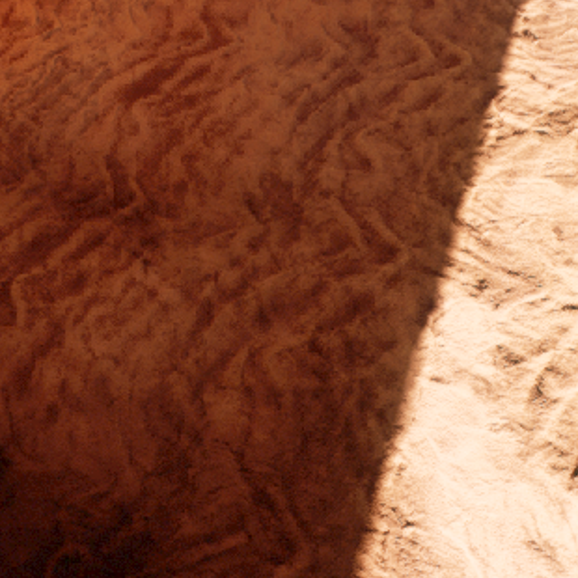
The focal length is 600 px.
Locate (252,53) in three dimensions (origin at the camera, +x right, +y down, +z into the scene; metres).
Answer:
(-0.26, -1.47, 3.83)

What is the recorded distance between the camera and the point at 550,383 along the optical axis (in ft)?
8.18

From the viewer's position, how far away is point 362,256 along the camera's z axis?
2.89m

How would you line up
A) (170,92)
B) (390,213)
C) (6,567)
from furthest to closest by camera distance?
1. (170,92)
2. (390,213)
3. (6,567)

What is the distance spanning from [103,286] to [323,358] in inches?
44.8

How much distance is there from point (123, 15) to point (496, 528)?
3930mm

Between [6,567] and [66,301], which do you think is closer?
[6,567]

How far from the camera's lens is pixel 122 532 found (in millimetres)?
2195

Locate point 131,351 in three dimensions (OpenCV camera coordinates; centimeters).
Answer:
(-74, 29, 266)

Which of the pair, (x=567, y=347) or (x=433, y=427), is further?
(x=567, y=347)

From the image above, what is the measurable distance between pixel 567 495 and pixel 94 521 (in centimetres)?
173

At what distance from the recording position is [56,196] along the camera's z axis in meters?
3.27

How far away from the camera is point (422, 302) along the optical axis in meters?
2.73

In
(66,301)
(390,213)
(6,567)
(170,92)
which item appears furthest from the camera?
(170,92)

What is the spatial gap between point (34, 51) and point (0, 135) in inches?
33.9

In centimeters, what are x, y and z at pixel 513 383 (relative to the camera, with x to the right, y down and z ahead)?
(85, 38, 250)

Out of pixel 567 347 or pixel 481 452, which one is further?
pixel 567 347

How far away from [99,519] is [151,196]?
1715 millimetres

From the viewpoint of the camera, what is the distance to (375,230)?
2973mm

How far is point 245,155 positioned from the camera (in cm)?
333

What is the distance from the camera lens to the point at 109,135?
350cm

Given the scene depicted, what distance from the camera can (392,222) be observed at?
301 cm

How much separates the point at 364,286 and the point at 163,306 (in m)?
0.93
